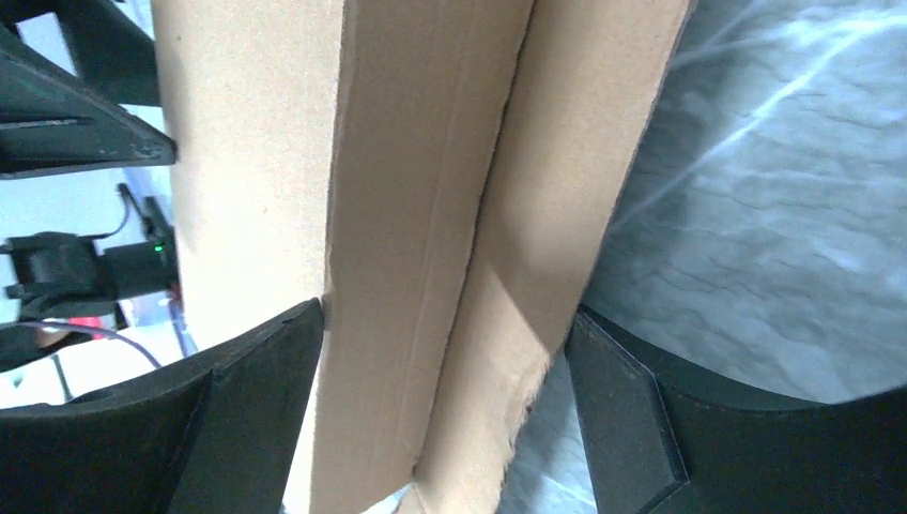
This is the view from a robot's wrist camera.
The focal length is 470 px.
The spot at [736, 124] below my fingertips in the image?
No.
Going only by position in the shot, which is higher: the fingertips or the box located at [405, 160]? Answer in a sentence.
In the shot, the box located at [405, 160] appears higher than the fingertips.
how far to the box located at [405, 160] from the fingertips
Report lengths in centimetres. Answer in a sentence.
It measures 5.1 cm.
